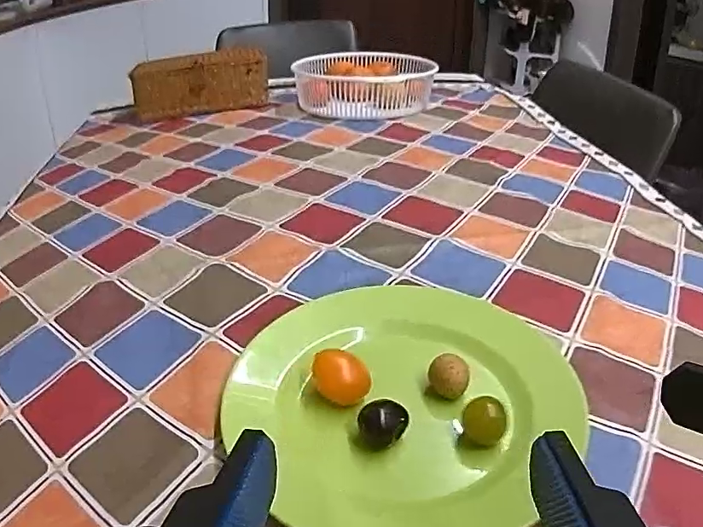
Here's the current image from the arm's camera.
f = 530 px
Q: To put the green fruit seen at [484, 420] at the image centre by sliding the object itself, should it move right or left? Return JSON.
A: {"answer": "left"}
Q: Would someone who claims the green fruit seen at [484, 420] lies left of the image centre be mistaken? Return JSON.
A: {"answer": "yes"}
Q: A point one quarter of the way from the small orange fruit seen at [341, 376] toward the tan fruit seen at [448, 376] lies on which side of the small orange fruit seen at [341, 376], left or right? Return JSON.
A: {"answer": "right"}
